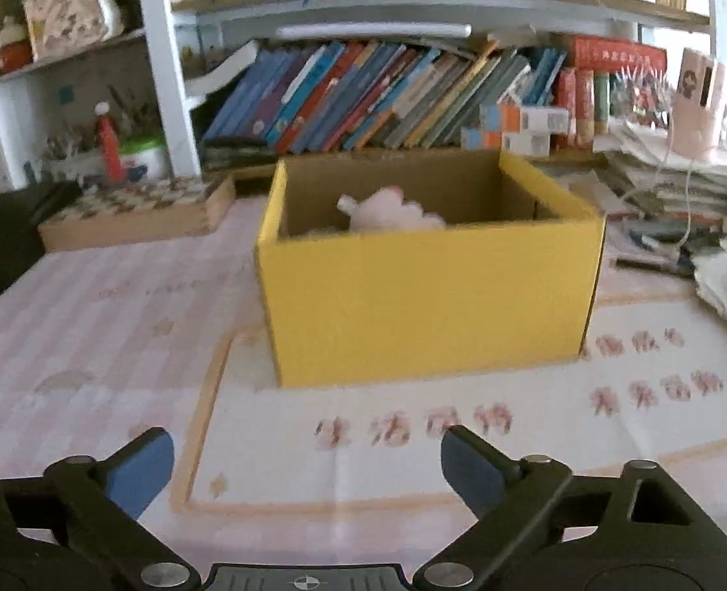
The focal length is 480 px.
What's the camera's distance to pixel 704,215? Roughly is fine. 0.56 metres
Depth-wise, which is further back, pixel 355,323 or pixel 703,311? pixel 703,311
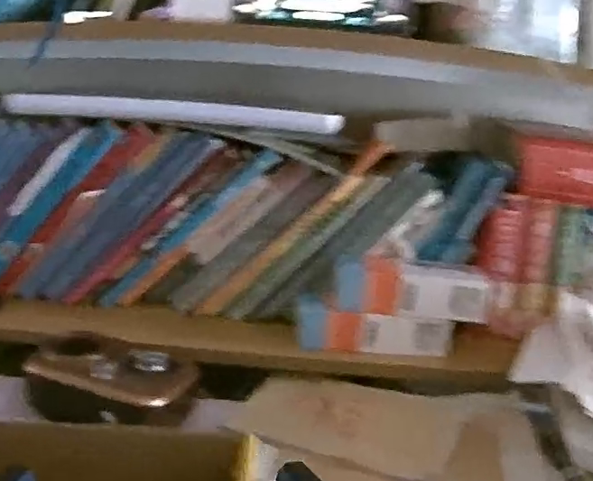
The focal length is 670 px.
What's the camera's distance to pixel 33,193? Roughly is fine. 0.64 metres
